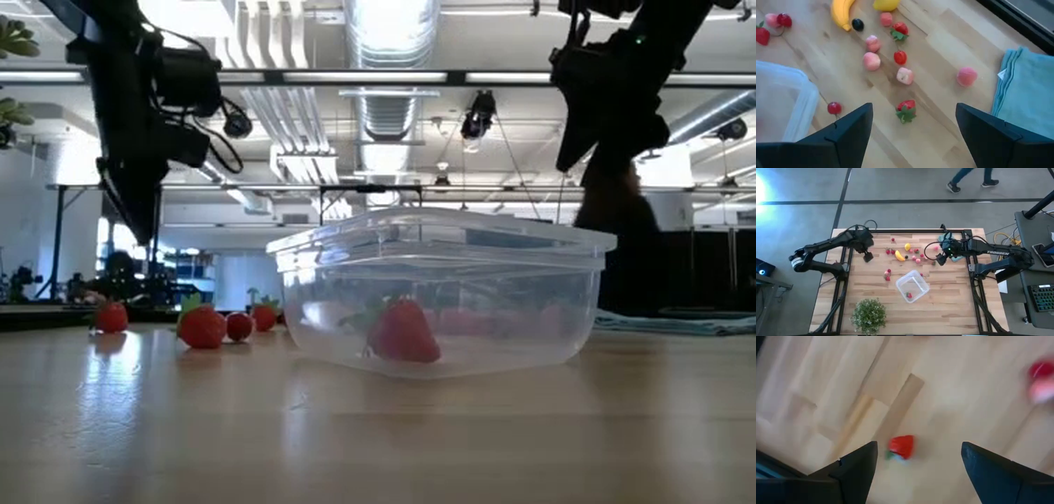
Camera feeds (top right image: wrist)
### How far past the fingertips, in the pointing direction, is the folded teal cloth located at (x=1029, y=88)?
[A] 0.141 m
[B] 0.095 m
A

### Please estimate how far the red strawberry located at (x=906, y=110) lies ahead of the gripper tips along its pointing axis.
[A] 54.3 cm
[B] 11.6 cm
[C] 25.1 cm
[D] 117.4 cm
B

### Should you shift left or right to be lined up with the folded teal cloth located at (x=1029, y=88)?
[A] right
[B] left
A

